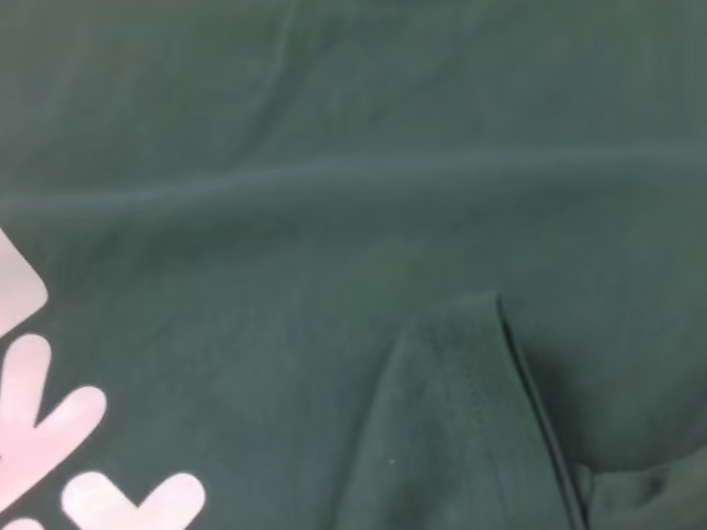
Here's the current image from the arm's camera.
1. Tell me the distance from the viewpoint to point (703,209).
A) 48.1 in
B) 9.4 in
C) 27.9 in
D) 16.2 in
B
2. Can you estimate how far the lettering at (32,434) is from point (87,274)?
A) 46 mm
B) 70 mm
A
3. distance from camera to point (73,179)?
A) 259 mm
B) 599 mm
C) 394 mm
A
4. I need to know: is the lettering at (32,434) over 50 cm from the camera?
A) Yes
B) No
B
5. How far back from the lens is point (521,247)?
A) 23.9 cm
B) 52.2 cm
A
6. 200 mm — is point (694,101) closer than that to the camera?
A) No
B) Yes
A
